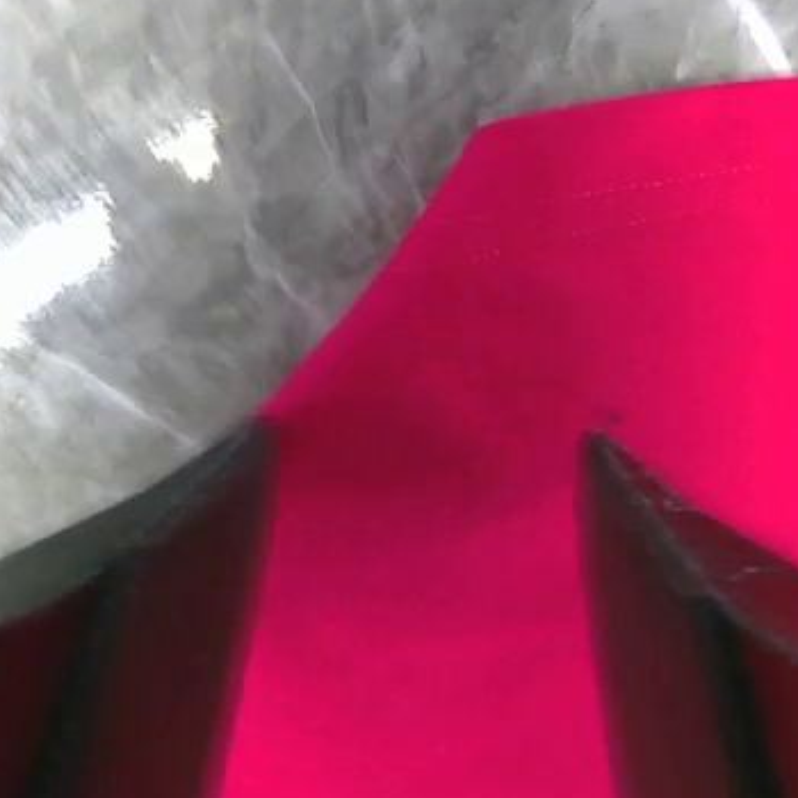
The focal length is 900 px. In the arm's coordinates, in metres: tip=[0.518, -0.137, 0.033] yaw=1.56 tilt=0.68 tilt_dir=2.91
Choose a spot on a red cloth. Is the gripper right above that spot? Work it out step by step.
Red cloth: pixel (794, 286)
Going straight down, the gripper lands at: (416, 428)
Offset right in the image ≈ 0.071 m
Offset up in the image ≈ 0.025 m
Image right, in the arm's axes = (cos(yaw), sin(yaw)) = (cos(1.56), sin(1.56)) = (0.011, 1.000)
Image up, in the arm's axes = (-sin(yaw), cos(yaw)) = (-1.000, 0.011)
Move = offset right × image right + offset up × image up = 0.071 × (0.011, 1.000) + 0.025 × (-1.000, 0.011) = (-0.024, 0.071) m
Target = tip + move = (0.518, -0.137) + (-0.024, 0.071) = (0.494, -0.066) m
Distance to move = √((-0.024)² + 0.071²) = 0.075 m
Lined up (within 0.02 m)? 0.075 ≥ 0.02, so no
